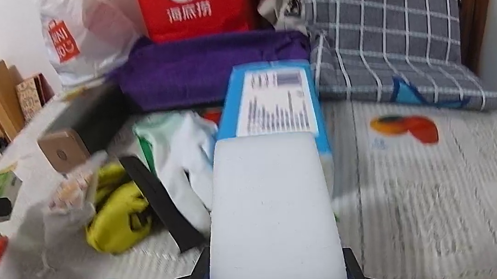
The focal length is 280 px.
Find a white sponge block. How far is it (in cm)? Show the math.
Position in the image: (275, 243)
Opposite edges: (211, 228), (334, 216)
Apparent size = √((334 - 211)² + (228 - 216)²) = 124 px
Real size ≈ 4.7 cm
Depth = focal length × real size / apparent size = 280 × 4.7 / 124 = 10.6 cm
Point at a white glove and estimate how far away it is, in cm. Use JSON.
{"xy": [181, 140], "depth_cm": 24.8}
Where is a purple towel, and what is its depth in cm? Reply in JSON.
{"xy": [183, 73], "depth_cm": 43.9}
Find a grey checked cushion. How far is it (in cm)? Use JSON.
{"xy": [380, 7], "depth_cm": 37.2}
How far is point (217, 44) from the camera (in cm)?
48.3
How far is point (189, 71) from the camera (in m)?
0.444
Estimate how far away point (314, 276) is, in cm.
9.1
